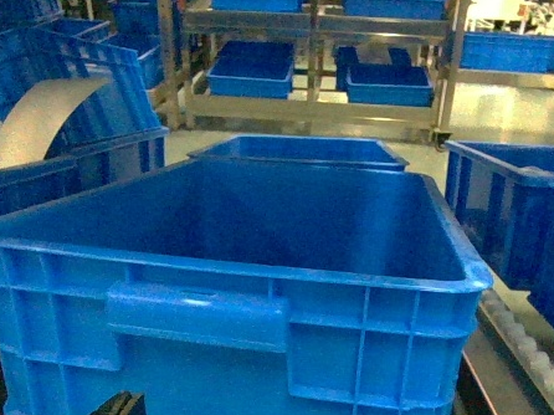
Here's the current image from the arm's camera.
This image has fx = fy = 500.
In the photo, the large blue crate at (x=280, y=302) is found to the left of the gripper.
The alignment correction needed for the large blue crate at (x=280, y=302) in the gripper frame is 25 mm left and 82 mm down.
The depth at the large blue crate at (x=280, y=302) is 280 mm.
